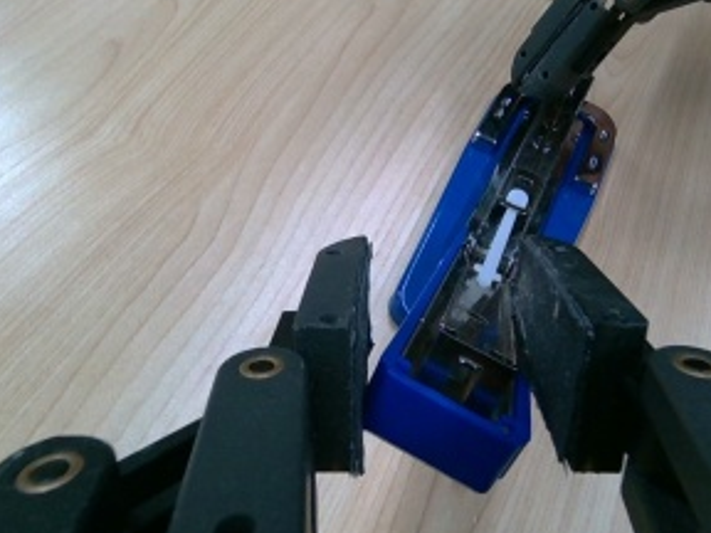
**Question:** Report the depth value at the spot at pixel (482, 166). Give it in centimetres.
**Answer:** 21.5

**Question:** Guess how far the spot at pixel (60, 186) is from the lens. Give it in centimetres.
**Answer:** 22.0

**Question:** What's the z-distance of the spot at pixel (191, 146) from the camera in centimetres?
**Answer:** 23.2

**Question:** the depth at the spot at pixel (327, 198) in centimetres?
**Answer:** 22.0

